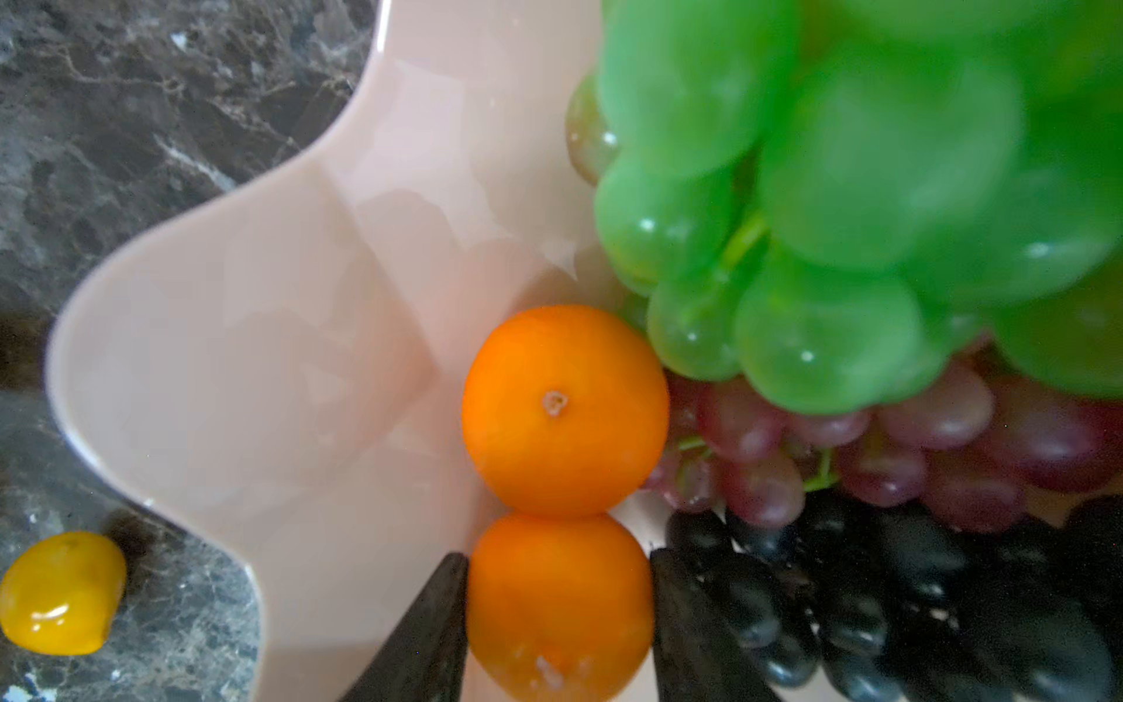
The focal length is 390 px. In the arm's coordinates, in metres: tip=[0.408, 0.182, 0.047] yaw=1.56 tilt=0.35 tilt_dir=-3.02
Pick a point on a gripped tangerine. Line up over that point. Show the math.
Gripped tangerine: pixel (559, 620)
Going straight down, the gripper lands at: (557, 572)
Gap right in the picture ≈ 0.002 m
Gap up in the picture ≈ 0.004 m
Picture right, in the arm's axes = (cos(yaw), sin(yaw)) = (cos(1.56), sin(1.56)) = (0.011, 1.000)
Picture up, in the arm's axes = (-sin(yaw), cos(yaw)) = (-1.000, 0.011)
Move = gap right × picture right + gap up × picture up = 0.002 × (0.011, 1.000) + 0.004 × (-1.000, 0.011) = (-0.004, 0.002) m
Target = tip + move = (0.408, 0.182) + (-0.004, 0.002) = (0.404, 0.184) m
Distance to move = √((-0.004)² + 0.002²) = 0.004 m
Already lined up (within 0.02 m)? 0.004 < 0.02, so yes
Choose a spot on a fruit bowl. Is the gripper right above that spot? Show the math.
Fruit bowl: pixel (274, 340)
Going straight down, the gripper lands at: (557, 572)
Gap right in the picture ≈ -0.047 m
Gap up in the picture ≈ 0.055 m
Picture right, in the arm's axes = (cos(yaw), sin(yaw)) = (cos(1.56), sin(1.56)) = (0.011, 1.000)
Picture up, in the arm's axes = (-sin(yaw), cos(yaw)) = (-1.000, 0.011)
Move = gap right × picture right + gap up × picture up = -0.047 × (0.011, 1.000) + 0.055 × (-1.000, 0.011) = (-0.056, -0.046) m
Target = tip + move = (0.408, 0.182) + (-0.056, -0.046) = (0.352, 0.136) m
Distance to move = √((-0.056)² + (-0.046)²) = 0.072 m
Lined up (within 0.02 m)? 0.072 ≥ 0.02, so no
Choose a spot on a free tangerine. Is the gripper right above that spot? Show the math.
Free tangerine: pixel (565, 410)
Going straight down, the gripper lands at: (557, 572)
Gap right in the picture ≈ 0.003 m
Gap up in the picture ≈ 0.042 m
Picture right, in the arm's axes = (cos(yaw), sin(yaw)) = (cos(1.56), sin(1.56)) = (0.011, 1.000)
Picture up, in the arm's axes = (-sin(yaw), cos(yaw)) = (-1.000, 0.011)
Move = gap right × picture right + gap up × picture up = 0.003 × (0.011, 1.000) + 0.042 × (-1.000, 0.011) = (-0.042, 0.003) m
Target = tip + move = (0.408, 0.182) + (-0.042, 0.003) = (0.366, 0.185) m
Distance to move = √((-0.042)² + 0.003²) = 0.042 m
Lined up (within 0.02 m)? 0.042 ≥ 0.02, so no
